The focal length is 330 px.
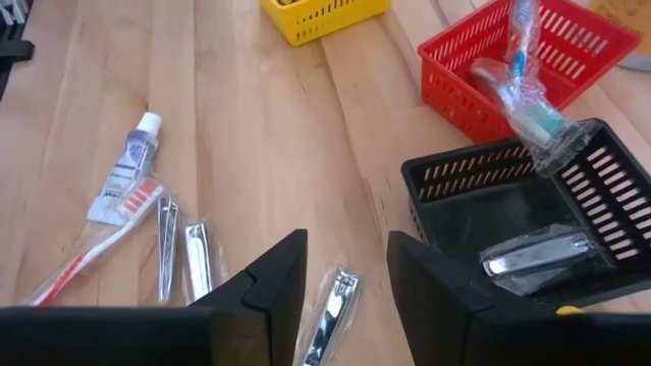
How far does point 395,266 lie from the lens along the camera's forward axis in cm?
9.6

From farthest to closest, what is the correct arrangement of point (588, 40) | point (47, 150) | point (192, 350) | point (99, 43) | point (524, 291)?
point (99, 43)
point (47, 150)
point (588, 40)
point (524, 291)
point (192, 350)

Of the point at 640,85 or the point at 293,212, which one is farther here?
the point at 640,85

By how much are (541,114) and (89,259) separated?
336mm

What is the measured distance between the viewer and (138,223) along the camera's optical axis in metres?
0.265

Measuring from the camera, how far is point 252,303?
0.061 metres

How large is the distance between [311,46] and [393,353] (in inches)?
11.82

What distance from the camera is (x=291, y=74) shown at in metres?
0.338

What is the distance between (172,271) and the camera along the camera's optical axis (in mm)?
241

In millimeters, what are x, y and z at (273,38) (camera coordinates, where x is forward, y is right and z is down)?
(364, -57, -159)

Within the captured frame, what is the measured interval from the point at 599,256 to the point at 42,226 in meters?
0.430

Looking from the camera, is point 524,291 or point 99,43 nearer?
point 524,291

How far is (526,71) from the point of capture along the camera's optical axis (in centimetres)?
25.3

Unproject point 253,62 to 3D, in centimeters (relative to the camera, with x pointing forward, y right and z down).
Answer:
(34.8, -7.6, -12.6)

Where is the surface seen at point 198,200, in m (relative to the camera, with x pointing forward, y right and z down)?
(0.274, -0.106, 0.014)

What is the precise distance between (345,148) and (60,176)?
0.829 ft

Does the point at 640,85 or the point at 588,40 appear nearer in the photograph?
the point at 588,40

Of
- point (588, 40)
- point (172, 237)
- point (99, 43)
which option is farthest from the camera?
point (99, 43)

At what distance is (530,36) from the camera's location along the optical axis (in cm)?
26.6

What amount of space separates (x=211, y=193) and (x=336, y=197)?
0.344 feet

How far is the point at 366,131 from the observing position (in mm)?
303

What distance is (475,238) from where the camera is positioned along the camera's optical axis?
25.3cm

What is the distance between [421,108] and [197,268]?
23.9 centimetres
